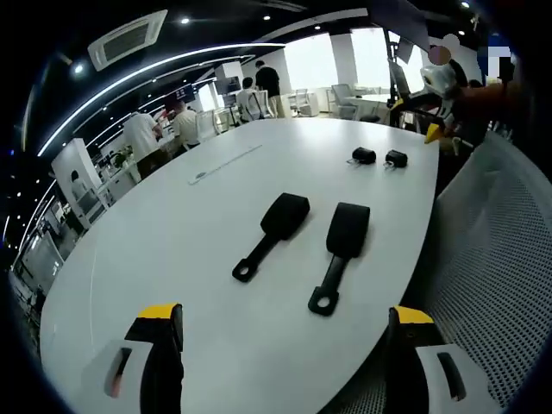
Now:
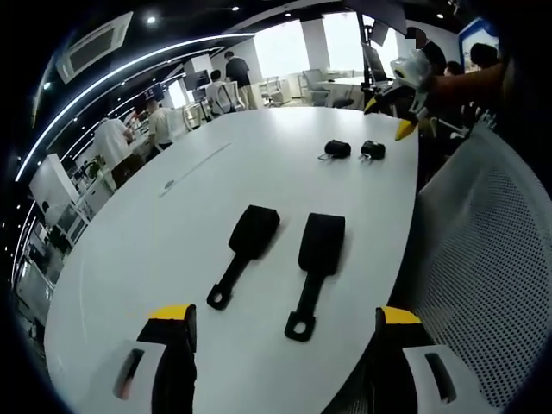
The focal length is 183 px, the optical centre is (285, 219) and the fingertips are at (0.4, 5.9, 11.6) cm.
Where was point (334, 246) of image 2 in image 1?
[360, 232]
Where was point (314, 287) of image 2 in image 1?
[339, 267]
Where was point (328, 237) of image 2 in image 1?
[354, 223]
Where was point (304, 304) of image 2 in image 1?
[329, 280]
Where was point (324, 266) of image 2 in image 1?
[350, 246]
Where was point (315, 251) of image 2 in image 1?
[342, 233]
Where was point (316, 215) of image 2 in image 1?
[344, 204]
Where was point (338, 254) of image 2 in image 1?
[363, 240]
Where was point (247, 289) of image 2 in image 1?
[273, 265]
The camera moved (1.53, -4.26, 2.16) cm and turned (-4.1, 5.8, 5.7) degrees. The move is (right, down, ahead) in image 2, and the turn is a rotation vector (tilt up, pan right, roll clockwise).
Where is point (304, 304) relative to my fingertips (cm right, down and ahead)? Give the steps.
In image 1: (329, 280)
Lens distortion: small
Corrected for the turn = (329, 280) rotated by (4.1, -5.8, -5.7) degrees = (314, 261)
Parallax in y = 261 − 304 = -43 px
Pixels from centre = 261 − 219 = 42 px
Depth = (focal length × move down − pixels from centre × move ahead) / parallax = (183 × (-4.26) − 42 × 2.16) / (-43) = (-779.58 − 90.72) / (-43) = -870.3 / (-43) = 20.2 cm
Right of the camera ≈ 2.3 cm
Down from the camera ≈ 10.1 cm
From the fingertips = (right, down, depth) − fingertips = (2.3, 10.1, 20.2) − (0.4, 5.9, 11.6) = (1.9, 4.2, 8.6) cm
If I closed now, would that point be between the fingertips? no
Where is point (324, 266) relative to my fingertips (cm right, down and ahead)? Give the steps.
In image 1: (350, 246)
Lens distortion: small
Corrected for the turn = (350, 246) rotated by (4.1, -5.8, -5.7) degrees = (331, 227)
Parallax in y = 227 − 266 = -39 px
Pixels from centre = 227 − 219 = 8 px
Depth = (focal length × move down − pixels from centre × move ahead) / parallax = (183 × (-4.26) − 8 × 2.16) / (-39) = (-779.58 − 17.28) / (-39) = -796.86 / (-39) = 20.4 cm
Right of the camera ≈ 4.5 cm
Down from the camera ≈ 5.4 cm
From the fingertips = (right, down, depth) − fingertips = (4.5, 5.4, 20.4) − (0.4, 5.9, 11.6) = (4.1, -0.5, 8.8) cm
If I closed now, would that point be between the fingertips? no
